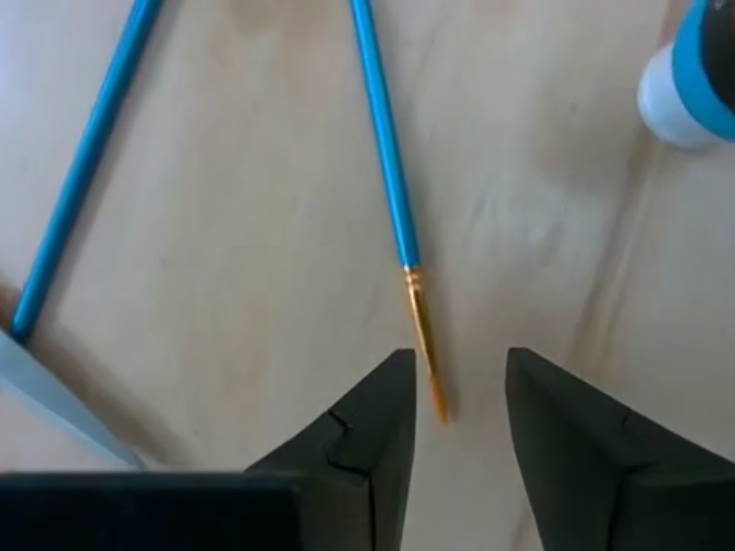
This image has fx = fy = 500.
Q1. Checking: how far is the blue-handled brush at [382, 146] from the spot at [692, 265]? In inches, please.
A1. 3.3 in

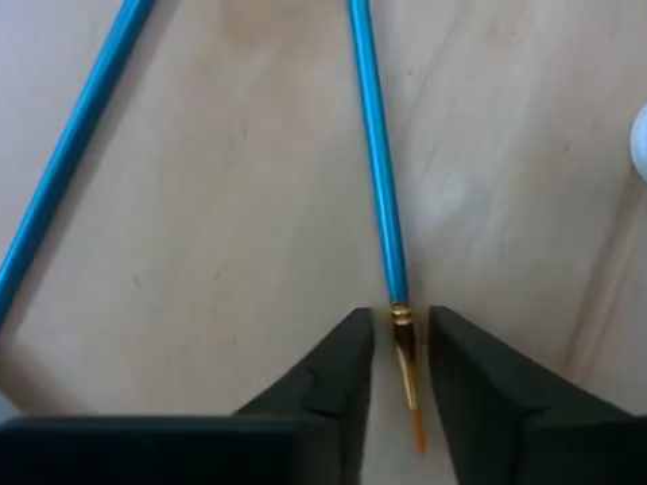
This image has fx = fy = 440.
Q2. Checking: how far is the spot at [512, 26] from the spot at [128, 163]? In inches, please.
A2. 3.6 in

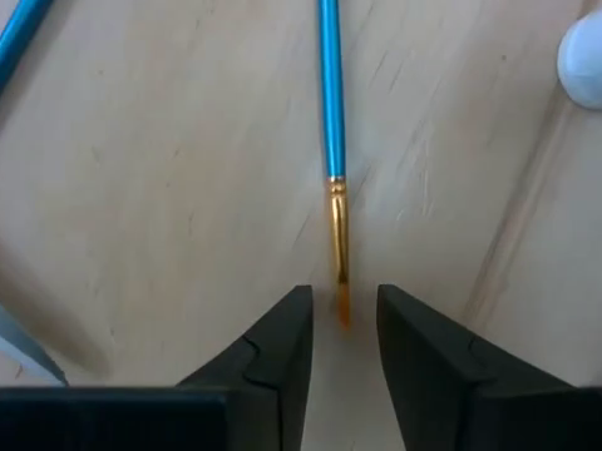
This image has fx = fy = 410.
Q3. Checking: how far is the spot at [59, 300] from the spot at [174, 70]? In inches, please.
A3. 2.5 in

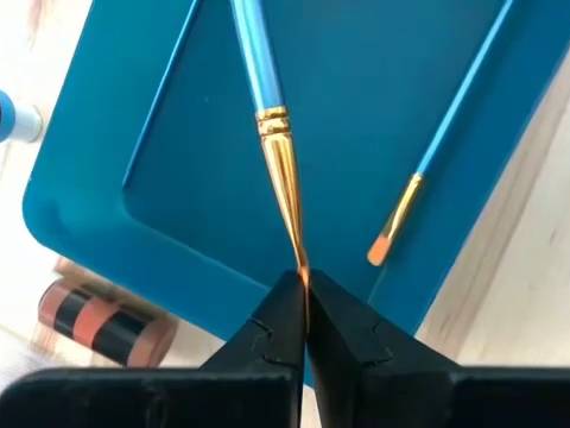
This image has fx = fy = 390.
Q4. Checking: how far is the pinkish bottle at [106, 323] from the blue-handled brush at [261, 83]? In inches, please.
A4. 7.0 in

